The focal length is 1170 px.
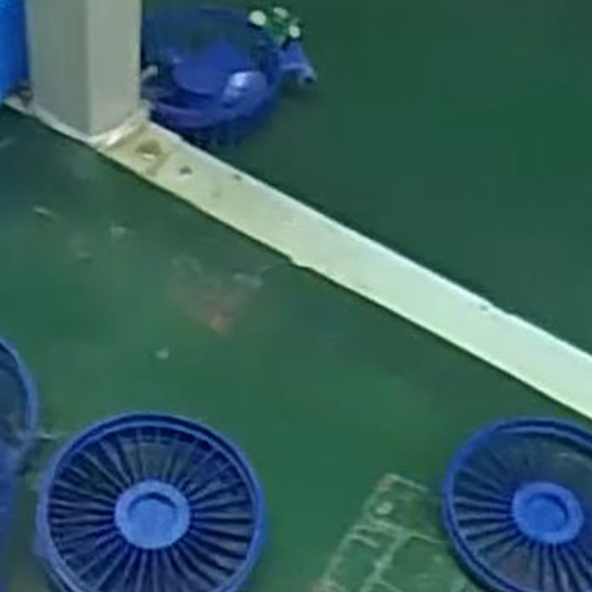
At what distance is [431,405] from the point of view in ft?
1.725

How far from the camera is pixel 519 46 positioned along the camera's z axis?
2.973 feet

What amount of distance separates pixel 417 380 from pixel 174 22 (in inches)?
11.45

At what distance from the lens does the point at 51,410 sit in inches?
19.75

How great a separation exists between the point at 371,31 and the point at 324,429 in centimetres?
46.5

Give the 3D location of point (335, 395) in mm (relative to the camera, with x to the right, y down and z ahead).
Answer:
(18, 45, 525)

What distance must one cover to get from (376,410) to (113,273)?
0.144 meters

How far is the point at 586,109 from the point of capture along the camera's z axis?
920 millimetres

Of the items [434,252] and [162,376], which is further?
[434,252]

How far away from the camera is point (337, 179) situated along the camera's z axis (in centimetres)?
93.7

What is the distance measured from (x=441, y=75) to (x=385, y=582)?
0.532 metres

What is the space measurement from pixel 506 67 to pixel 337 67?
127mm

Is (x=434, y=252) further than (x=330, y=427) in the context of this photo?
Yes

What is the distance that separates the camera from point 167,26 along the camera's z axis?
2.291 feet

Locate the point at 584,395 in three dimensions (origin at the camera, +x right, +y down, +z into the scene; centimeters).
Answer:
(13.3, 4.7, 54.6)

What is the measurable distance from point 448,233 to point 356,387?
0.440m

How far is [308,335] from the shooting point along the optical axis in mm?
544

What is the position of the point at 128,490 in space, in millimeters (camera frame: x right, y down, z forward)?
(-67, 78, 460)

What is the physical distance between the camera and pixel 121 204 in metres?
0.597

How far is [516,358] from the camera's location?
1.802 ft
